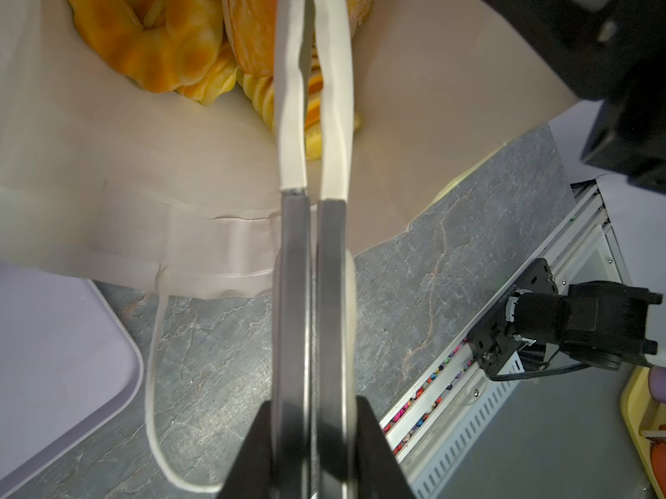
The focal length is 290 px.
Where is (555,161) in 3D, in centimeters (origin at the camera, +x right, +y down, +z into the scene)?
(37.5, -14.0, 53.5)

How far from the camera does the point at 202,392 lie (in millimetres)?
260

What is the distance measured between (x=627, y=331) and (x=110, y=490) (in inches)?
19.62

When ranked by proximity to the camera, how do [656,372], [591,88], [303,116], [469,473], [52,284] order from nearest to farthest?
[303,116] → [591,88] → [52,284] → [469,473] → [656,372]

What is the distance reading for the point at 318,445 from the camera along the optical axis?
6.7 centimetres

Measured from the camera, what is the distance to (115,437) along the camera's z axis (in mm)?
227

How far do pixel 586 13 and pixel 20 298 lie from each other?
0.34 meters

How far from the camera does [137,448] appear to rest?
23.4 cm

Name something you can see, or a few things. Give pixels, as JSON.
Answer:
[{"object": "braided ring", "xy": [156, 42]}, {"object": "white cord handle", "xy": [150, 402]}]

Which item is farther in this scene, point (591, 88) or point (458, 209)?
point (458, 209)

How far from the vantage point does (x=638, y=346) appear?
31.2 centimetres

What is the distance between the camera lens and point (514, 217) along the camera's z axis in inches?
18.79

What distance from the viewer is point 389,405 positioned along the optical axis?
355 mm

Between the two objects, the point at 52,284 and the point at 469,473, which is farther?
the point at 469,473

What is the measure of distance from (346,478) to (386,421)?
32.8 centimetres

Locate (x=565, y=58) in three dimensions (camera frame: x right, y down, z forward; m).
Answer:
(0.076, -0.059, 0.103)

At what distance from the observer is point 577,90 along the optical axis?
10.6 cm

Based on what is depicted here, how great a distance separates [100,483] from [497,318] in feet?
1.57
